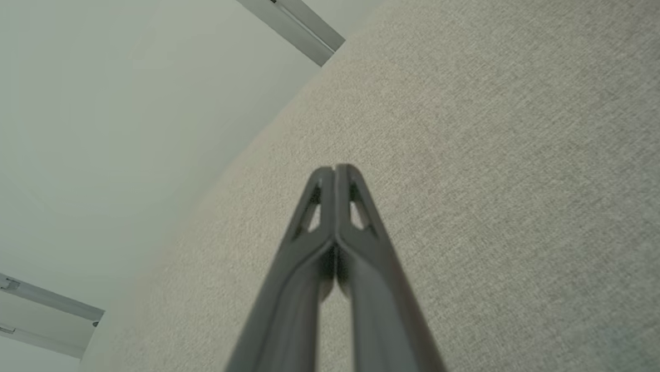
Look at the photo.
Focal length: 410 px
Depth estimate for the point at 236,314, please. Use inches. Looks like 12.7 in.
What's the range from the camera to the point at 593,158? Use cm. Around 17.4 cm.
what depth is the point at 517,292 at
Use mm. Looks like 175 mm.
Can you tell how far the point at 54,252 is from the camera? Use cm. Roughly 91.9 cm.
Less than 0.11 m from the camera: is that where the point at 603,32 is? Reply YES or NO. NO
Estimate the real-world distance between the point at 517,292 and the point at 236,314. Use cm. Estimated: 21.6 cm.
